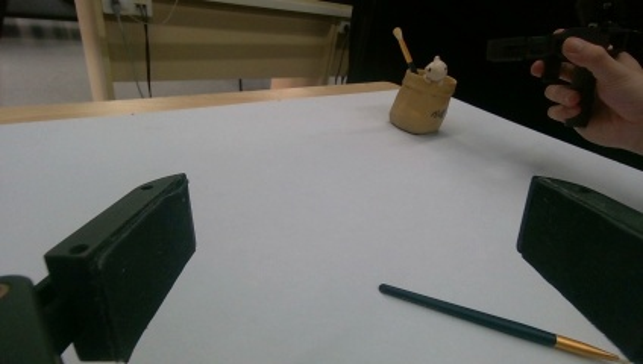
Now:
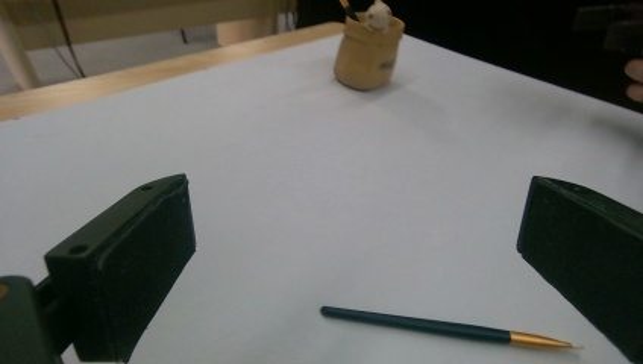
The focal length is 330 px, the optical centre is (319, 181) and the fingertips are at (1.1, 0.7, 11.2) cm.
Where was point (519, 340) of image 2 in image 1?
[563, 343]
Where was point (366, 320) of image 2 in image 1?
[421, 302]
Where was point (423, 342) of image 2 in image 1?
[473, 329]
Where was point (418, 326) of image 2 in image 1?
[470, 315]
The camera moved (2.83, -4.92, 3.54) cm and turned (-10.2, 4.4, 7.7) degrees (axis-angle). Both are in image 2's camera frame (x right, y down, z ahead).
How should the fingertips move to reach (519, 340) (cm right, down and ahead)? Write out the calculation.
In image 1: (563, 343)
Lens distortion: small
Corrected for the turn = (563, 343) rotated by (10.2, -4.4, -7.7) degrees = (527, 241)
Disparity in y = 241 − 340 = -99 px
Pixels from centre = 241 − 181 = 60 px
Depth = (focal length × move down − pixels from centre × move ahead) / disparity = (330 × (-4.92) − 60 × 3.54) / (-99) = (-1623.6 − 212.4) / (-99) = -1836 / (-99) = 18.5 cm
Right of the camera ≈ 11.3 cm
Down from the camera ≈ 9.1 cm
Offset = (right, down, depth) − fingertips = (11.3, 9.1, 18.5) − (1.1, 0.7, 11.2) = (10.2, 8.4, 7.3) cm
Would closing now pinch that exact spot? no
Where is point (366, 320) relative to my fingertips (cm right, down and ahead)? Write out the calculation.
In image 1: (421, 302)
Lens distortion: small
Corrected for the turn = (421, 302) rotated by (10.2, -4.4, -7.7) degrees = (401, 225)
Disparity in y = 225 − 320 = -95 px
Pixels from centre = 225 − 181 = 44 px
Depth = (focal length × move down − pixels from centre × move ahead) / disparity = (330 × (-4.92) − 44 × 3.54) / (-95) = (-1623.6 − 155.76) / (-95) = -1779.36 / (-95) = 18.7 cm
Right of the camera = (x − centre x) × depth / focal length = (366 − 319) × 18.7 / 330 = 2.7 cm
Down from the camera = (y − centre y) × depth / focal length = (320 − 181) × 18.7 / 330 = 7.9 cm
Offset = (right, down, depth) − fingertips = (2.7, 7.9, 18.7) − (1.1, 0.7, 11.2) = (1.6, 7.2, 7.5) cm
Would closing now pinch that exact spot? no
